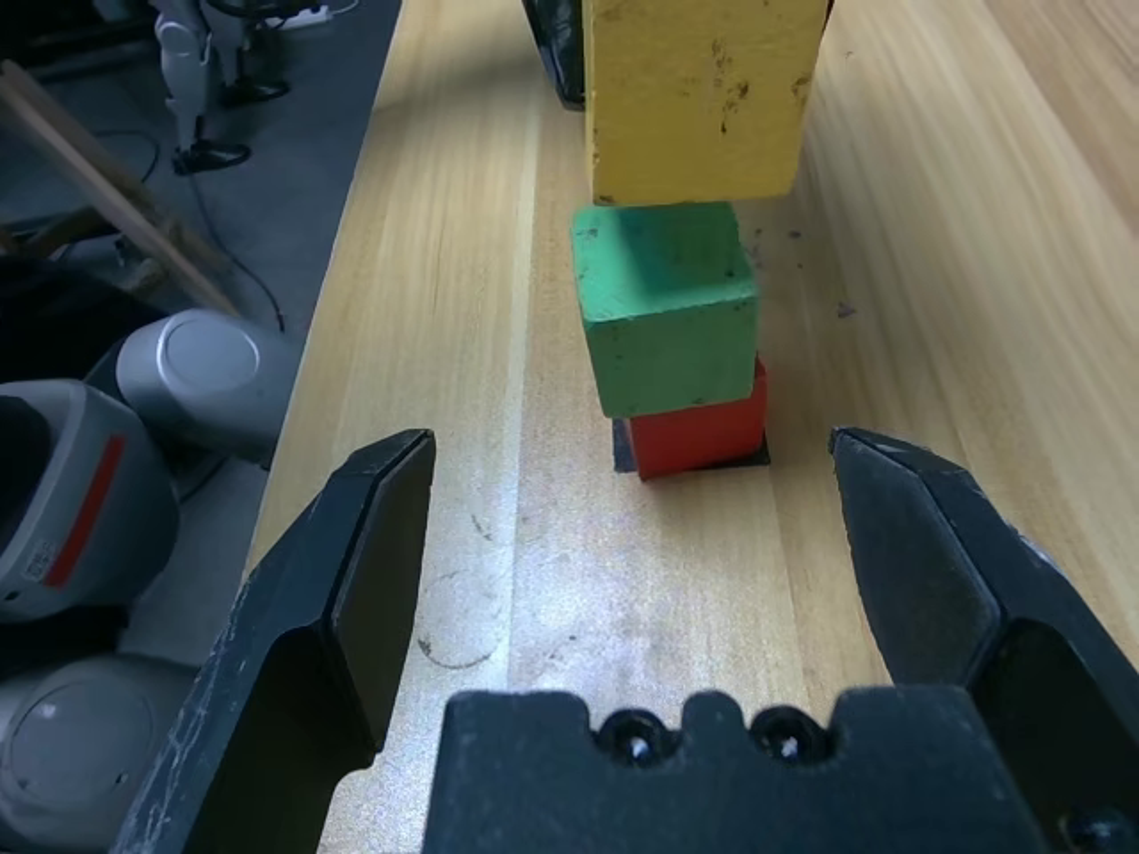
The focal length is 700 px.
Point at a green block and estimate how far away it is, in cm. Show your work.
Position in the image: (666, 285)
Edge pixels: (583, 315), (757, 290)
Apparent size = √((757 - 583)² + (315 - 290)²) = 176 px
Physical size ≈ 4.0 cm
Depth = focal length · physical size / apparent size = 700 · 4.0 / 176 = 15.9 cm
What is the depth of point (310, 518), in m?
0.093
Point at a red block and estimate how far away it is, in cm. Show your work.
Position in the image: (698, 436)
Edge pixels: (635, 461), (766, 401)
Apparent size = √((766 - 635)² + (461 - 401)²) = 144 px
Physical size ≈ 4.3 cm
Depth = focal length · physical size / apparent size = 700 · 4.3 / 144 = 20.9 cm
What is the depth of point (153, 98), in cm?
217.4
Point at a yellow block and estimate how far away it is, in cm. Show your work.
Position in the image: (698, 88)
Edge pixels: (588, 102), (805, 102)
Apparent size = 805 - 588 = 217 px
Physical size ≈ 4.1 cm
Depth = focal length · physical size / apparent size = 700 · 4.1 / 217 = 13.2 cm
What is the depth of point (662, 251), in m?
0.171
